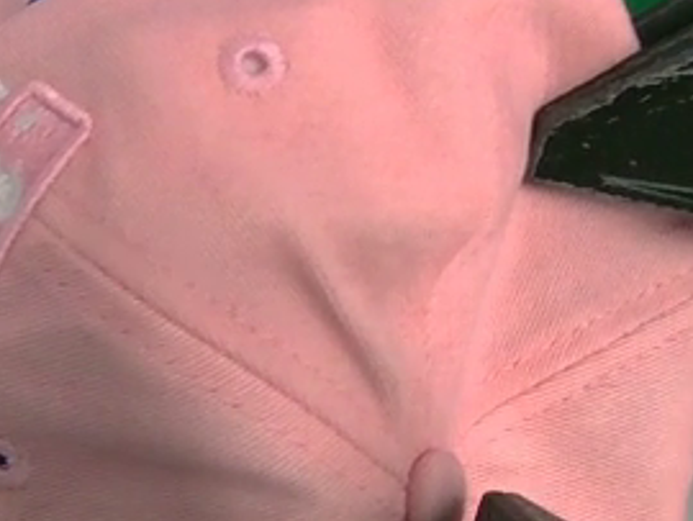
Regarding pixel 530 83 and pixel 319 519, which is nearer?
pixel 319 519

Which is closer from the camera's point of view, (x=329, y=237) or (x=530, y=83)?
(x=329, y=237)

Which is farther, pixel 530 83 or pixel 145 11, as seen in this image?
pixel 530 83

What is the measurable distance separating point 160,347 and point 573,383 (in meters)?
0.072

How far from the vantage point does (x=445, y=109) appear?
0.157 m

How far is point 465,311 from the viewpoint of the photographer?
0.157 m

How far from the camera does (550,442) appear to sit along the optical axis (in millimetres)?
166

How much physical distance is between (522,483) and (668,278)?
0.163 ft

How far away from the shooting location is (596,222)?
18.5 centimetres

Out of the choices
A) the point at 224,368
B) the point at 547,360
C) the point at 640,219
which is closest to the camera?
the point at 224,368

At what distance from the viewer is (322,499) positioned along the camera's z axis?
0.141 meters

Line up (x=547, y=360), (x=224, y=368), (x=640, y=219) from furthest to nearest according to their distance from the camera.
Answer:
(x=640, y=219)
(x=547, y=360)
(x=224, y=368)

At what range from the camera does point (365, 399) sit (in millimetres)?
144

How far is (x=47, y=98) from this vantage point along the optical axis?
148mm

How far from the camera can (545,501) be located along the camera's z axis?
164 millimetres

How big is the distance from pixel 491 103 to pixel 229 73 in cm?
4.3

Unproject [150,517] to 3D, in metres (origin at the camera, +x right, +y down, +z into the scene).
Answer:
(-0.029, 0.038, 0.143)

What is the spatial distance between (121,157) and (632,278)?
0.306ft

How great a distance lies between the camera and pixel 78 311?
138mm

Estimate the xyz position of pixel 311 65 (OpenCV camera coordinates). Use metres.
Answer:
(-0.005, -0.027, 0.149)

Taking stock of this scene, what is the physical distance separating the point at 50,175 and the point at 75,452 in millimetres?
41

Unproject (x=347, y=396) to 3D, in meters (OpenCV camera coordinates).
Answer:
(0.000, 0.019, 0.142)
